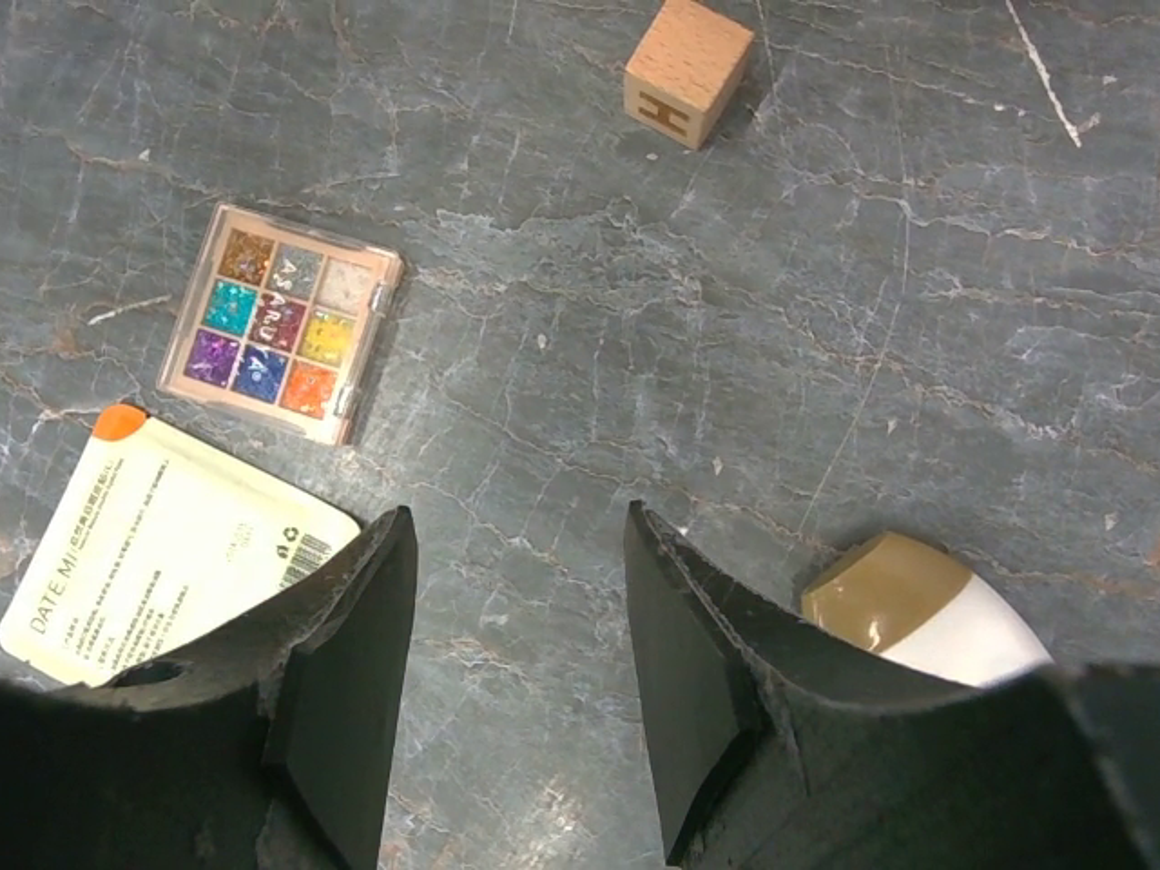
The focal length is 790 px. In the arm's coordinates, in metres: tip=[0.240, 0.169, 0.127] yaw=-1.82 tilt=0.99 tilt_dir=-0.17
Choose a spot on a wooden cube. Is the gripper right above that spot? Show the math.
Wooden cube: at (693, 49)
Going straight down, the gripper lands at: (564, 519)
Error right in the image ≈ 0.044 m
Error up in the image ≈ 0.144 m
Image right, in the arm's axes = (cos(yaw), sin(yaw)) = (cos(-1.82), sin(-1.82)) = (-0.247, -0.969)
Image up, in the arm's axes = (-sin(yaw), cos(yaw)) = (0.969, -0.247)
Move = error right * image right + error up * image up = 0.044 * (-0.247, -0.969) + 0.144 * (0.969, -0.247) = (0.129, -0.078) m
Goal = tip + move = (0.240, 0.169) + (0.129, -0.078) = (0.369, 0.091) m
Length of the move = sqrt(0.129^2 + (-0.078)^2) = 0.151 m
Lined up (within 0.02 m)? 0.151 >= 0.02, so no
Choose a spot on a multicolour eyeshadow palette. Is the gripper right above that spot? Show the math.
Multicolour eyeshadow palette: at (292, 285)
Going straight down, the gripper lands at: (564, 519)
Error right in the image ≈ -0.095 m
Error up in the image ≈ 0.082 m
Image right, in the arm's axes = (cos(yaw), sin(yaw)) = (cos(-1.82), sin(-1.82)) = (-0.247, -0.969)
Image up, in the arm's axes = (-sin(yaw), cos(yaw)) = (0.969, -0.247)
Move = error right * image right + error up * image up = -0.095 * (-0.247, -0.969) + 0.082 * (0.969, -0.247) = (0.103, 0.072) m
Goal = tip + move = (0.240, 0.169) + (0.103, 0.072) = (0.343, 0.241) m
Length of the move = sqrt(0.103^2 + 0.072^2) = 0.126 m
Lined up (within 0.02 m)? 0.126 >= 0.02, so no
